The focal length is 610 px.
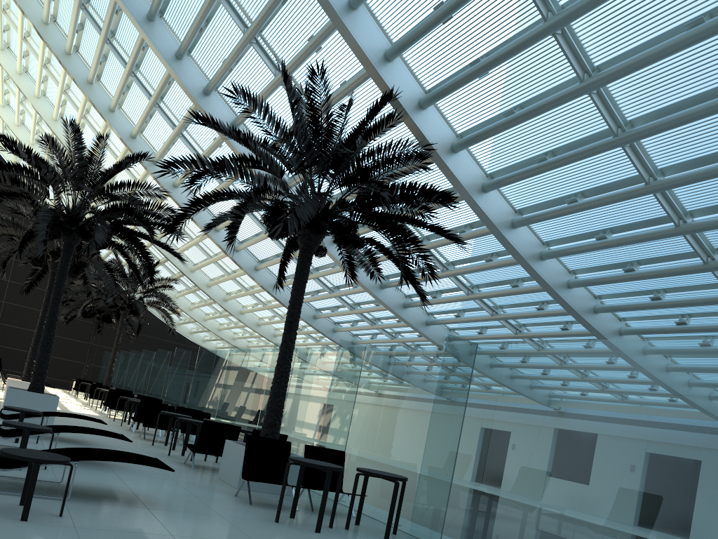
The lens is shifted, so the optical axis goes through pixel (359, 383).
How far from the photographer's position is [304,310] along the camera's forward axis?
2303 cm

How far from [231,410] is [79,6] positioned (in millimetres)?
11513

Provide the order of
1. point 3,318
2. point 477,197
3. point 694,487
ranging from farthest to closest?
1. point 3,318
2. point 477,197
3. point 694,487

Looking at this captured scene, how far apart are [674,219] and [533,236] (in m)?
2.93

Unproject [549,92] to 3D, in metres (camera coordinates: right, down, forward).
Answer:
(2.92, -4.46, 9.39)

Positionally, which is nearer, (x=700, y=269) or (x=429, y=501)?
(x=429, y=501)

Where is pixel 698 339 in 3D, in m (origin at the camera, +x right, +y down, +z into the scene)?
(2.97, -0.39, 5.36)

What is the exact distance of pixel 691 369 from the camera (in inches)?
211

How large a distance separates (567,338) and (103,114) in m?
15.7

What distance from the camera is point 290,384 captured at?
12.7 metres

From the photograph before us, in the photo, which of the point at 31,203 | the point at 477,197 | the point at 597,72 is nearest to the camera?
the point at 597,72

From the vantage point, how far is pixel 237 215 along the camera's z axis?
861cm

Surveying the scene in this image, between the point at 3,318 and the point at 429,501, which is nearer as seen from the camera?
the point at 429,501

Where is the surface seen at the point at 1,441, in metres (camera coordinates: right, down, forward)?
(-5.44, 0.89, 9.30)

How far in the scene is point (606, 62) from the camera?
848 cm

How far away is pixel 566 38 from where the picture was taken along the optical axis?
8.32 m

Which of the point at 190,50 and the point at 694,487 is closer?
the point at 694,487

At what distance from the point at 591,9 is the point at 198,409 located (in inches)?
533

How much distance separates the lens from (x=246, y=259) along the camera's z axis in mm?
21822

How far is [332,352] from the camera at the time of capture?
11.4 metres

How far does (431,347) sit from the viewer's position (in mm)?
8721

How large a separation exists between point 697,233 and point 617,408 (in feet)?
19.2

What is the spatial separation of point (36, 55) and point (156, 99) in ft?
25.7
